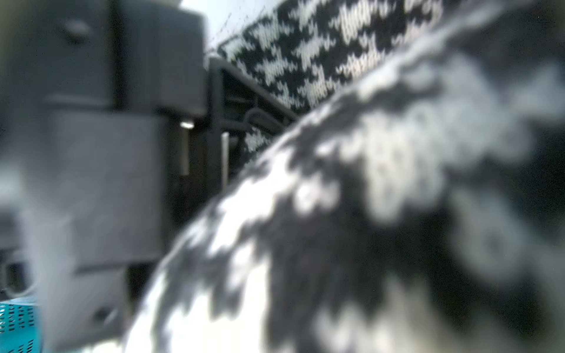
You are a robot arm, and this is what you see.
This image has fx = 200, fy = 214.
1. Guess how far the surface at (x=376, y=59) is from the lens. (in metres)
I'd estimate 0.117 m.
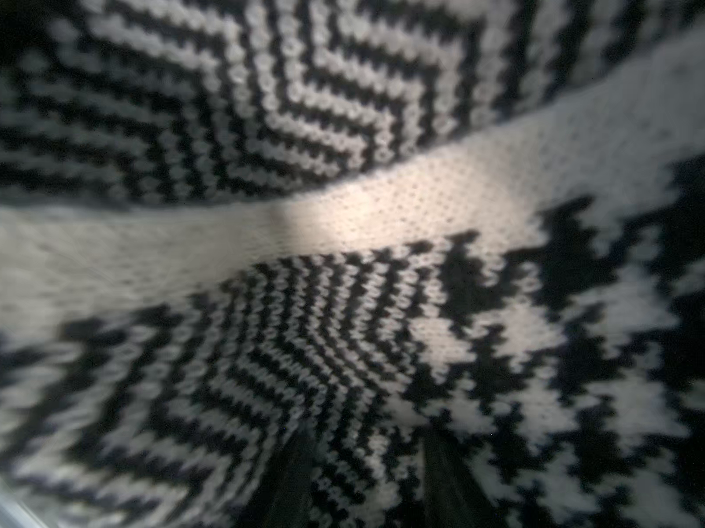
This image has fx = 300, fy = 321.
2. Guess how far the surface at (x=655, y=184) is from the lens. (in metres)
I'd estimate 0.064 m.
